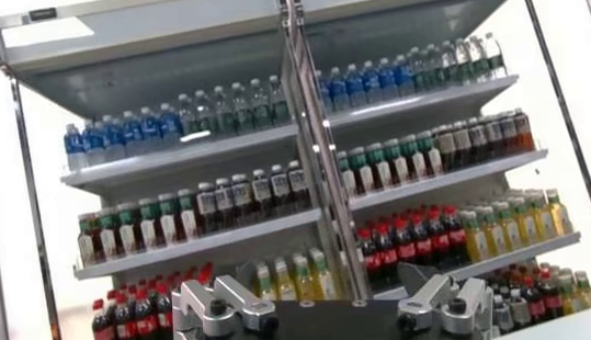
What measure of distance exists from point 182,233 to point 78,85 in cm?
69.0

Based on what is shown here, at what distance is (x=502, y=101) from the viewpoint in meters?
1.932

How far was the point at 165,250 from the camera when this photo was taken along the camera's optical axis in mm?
1256

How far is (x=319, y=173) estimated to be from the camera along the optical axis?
1272 millimetres

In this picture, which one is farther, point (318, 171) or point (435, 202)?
point (435, 202)

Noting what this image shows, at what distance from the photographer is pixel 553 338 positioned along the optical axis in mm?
555

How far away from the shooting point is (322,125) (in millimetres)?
1270

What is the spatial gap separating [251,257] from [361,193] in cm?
56.7

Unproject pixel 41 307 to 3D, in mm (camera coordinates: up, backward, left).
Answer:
(-677, -1775, 1252)

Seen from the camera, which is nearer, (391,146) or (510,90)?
(391,146)

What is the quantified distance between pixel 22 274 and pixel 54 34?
4.125ft

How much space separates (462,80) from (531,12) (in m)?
0.342

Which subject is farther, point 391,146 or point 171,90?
point 171,90

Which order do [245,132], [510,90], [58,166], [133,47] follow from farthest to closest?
[510,90] → [58,166] → [245,132] → [133,47]

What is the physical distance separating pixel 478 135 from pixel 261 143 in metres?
0.877

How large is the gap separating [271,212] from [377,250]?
42.2 cm

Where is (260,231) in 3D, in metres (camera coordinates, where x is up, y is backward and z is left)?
(-0.219, -1.279, 0.123)

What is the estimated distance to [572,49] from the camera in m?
2.144

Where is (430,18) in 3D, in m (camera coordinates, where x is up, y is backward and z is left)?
(0.642, -1.531, -0.573)

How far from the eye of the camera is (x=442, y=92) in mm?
1457

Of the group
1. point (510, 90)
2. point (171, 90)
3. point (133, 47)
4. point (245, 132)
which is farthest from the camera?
point (510, 90)

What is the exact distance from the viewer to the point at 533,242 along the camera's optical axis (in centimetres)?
138.2

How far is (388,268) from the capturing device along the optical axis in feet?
4.347
